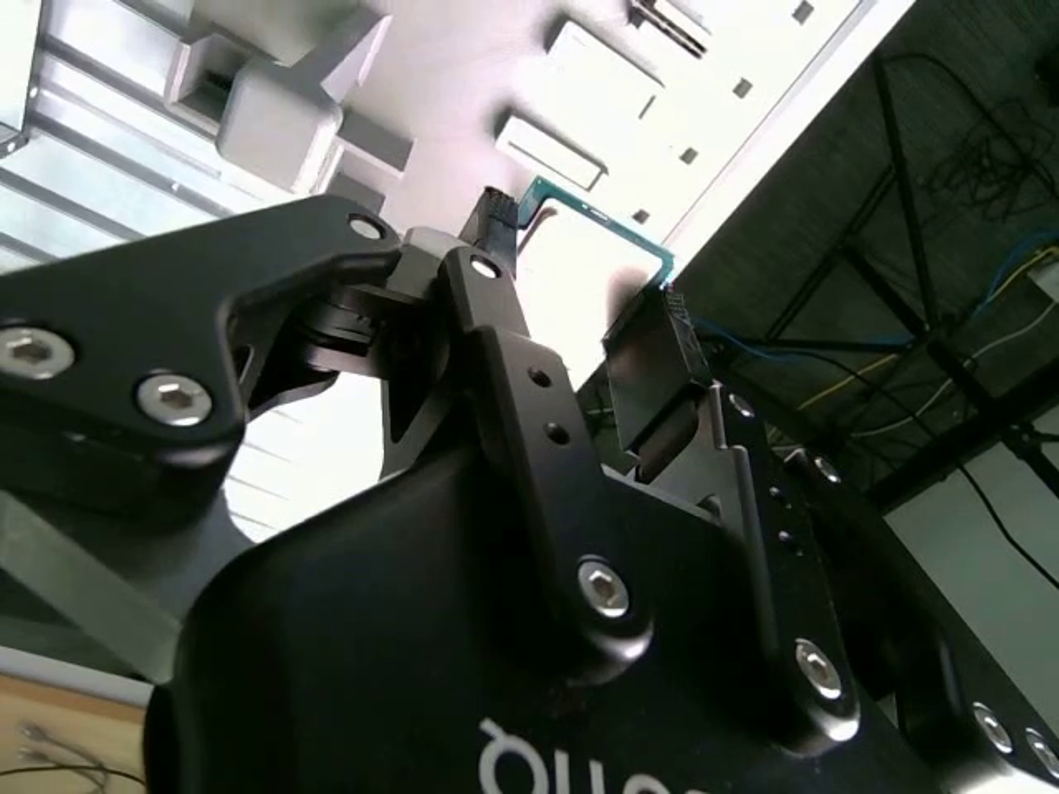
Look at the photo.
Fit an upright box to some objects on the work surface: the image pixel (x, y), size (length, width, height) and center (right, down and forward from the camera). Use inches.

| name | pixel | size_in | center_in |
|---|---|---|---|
| gray metal bracket | [288, 126] | [3.7, 2.6, 5.7] | [-4.1, -4.3, 10.0] |
| white rectangular block | [588, 68] | [2.1, 1.0, 0.7] | [1.3, -6.0, 12.1] |

